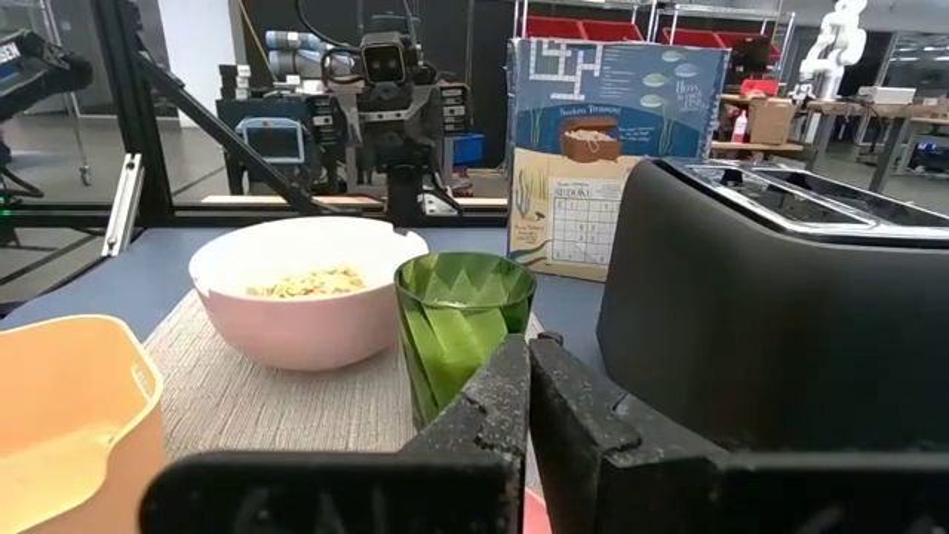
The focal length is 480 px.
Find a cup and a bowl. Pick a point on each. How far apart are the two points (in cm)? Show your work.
Cup: pixel (466, 289), depth ≈ 34.8 cm
Bowl: pixel (301, 333), depth ≈ 32.4 cm
Difference across the image ≈ 11.4 cm
Depth difference = 34.8 − 32.4 = 2.4 cm
Total distance = √(difference across the image² + depth difference²) = √(11.4² + 2.4²) = 11.6 cm
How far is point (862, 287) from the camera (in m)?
0.179
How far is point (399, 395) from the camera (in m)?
0.366
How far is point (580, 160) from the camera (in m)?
0.527
